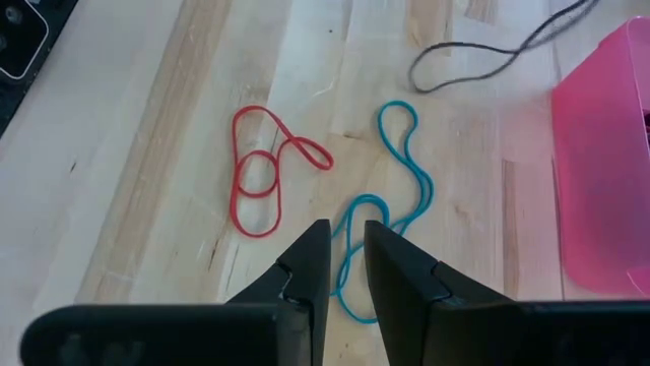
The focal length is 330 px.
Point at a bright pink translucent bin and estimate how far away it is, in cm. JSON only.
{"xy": [601, 97], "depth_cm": 22.2}
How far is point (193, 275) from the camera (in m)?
0.184
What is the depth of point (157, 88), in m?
0.214
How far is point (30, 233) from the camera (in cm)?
17.6
